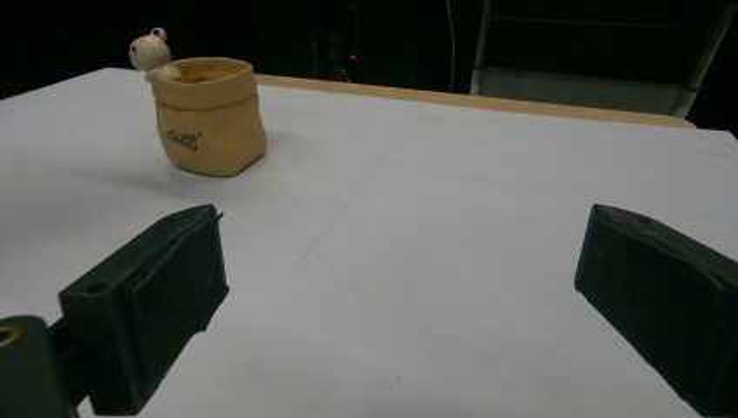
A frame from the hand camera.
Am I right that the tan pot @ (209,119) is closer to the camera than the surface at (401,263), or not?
No
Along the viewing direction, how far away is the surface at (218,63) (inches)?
Approximately 12.4 in.
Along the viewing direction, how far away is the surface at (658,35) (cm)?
133.9 cm from the camera.
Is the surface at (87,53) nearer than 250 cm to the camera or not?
Yes
